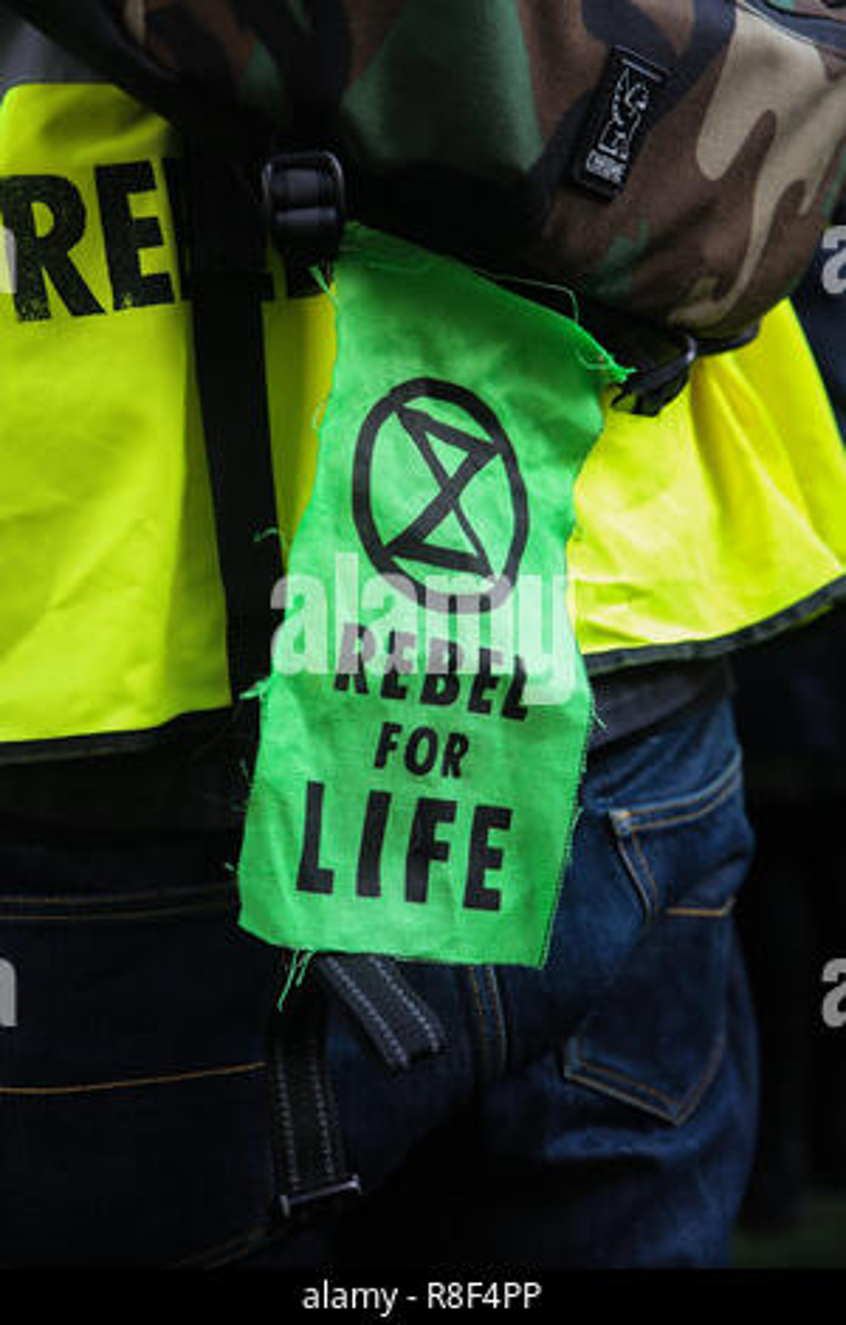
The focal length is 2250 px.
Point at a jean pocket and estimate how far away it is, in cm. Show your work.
Position in the image: (669, 951)
Edge pixels: (641, 1109), (737, 756)
Span in the image = √((737 - 641)² + (1109 - 756)²) = 366 px
Real span ≈ 16.5 cm
Distance = focal length × real span / span in the image = 2250 × 16.5 / 366 = 101.4 cm
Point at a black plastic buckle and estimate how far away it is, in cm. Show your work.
Position in the image: (305, 212)
Edge pixels: (303, 153), (308, 291)
Span in the image = √((308 - 303)² + (291 - 153)²) = 138 px
Real span ≈ 4.7 cm
Distance = focal length × real span / span in the image = 2250 × 4.7 / 138 = 76.6 cm
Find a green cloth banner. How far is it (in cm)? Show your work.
Position in the image: (427, 627)
Edge pixels: (399, 954), (461, 266)
Span in the image = √((461 - 399)² + (954 - 266)²) = 691 px
Real span ≈ 24.5 cm
Distance = focal length × real span / span in the image = 2250 × 24.5 / 691 = 79.8 cm
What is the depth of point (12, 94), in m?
0.807
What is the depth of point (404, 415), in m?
0.797
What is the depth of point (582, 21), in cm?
79.0
